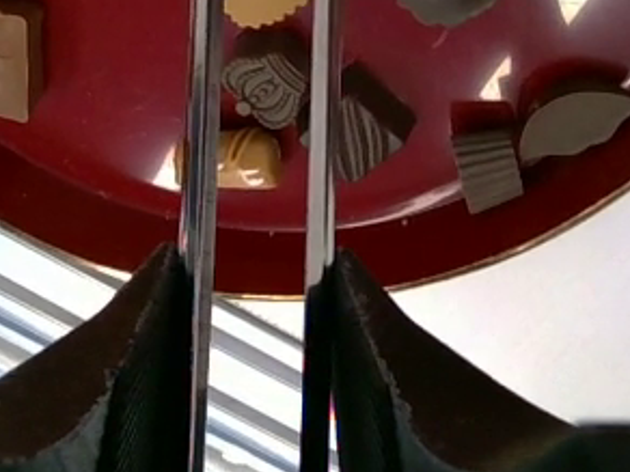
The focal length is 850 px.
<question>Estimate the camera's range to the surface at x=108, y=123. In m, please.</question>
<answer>0.271 m</answer>
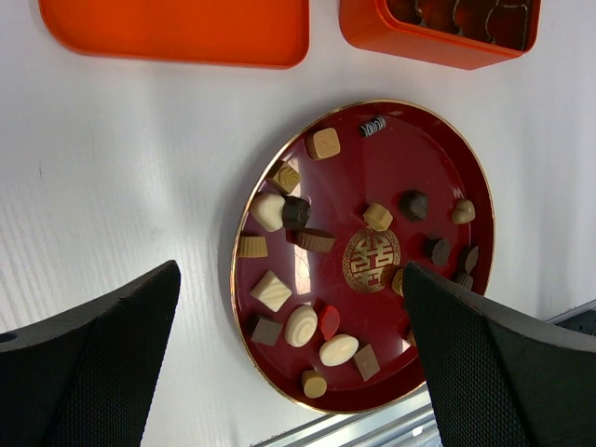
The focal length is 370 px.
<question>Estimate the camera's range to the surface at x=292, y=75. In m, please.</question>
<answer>0.308 m</answer>
